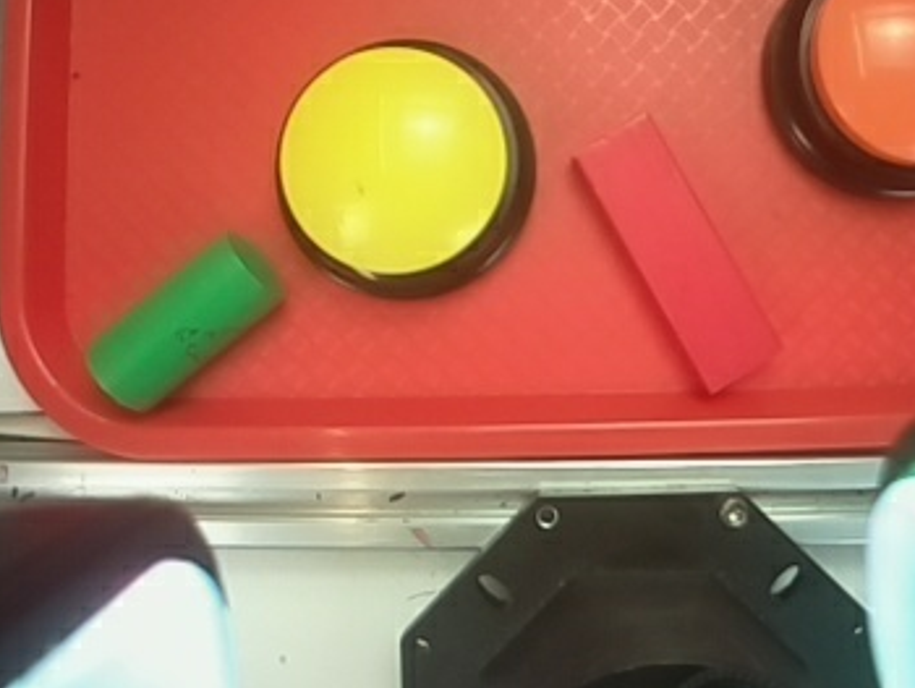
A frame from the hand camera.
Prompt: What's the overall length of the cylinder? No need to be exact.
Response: I'd say 7cm.

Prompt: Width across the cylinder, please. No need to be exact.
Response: roughly 3cm

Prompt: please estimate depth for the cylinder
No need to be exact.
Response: Roughly 27cm from the viewpoint.

